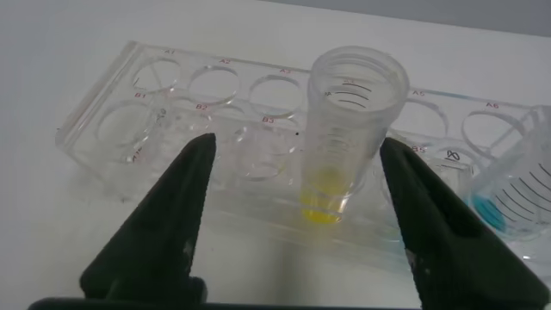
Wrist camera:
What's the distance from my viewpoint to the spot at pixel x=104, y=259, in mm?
67 mm
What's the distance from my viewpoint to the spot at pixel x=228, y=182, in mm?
202 mm
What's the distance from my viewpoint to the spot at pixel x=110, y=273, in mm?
64 mm
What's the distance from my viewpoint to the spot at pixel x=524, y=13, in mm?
261 mm
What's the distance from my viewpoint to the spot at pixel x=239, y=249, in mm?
183 mm
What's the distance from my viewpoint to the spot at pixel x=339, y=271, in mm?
176 mm
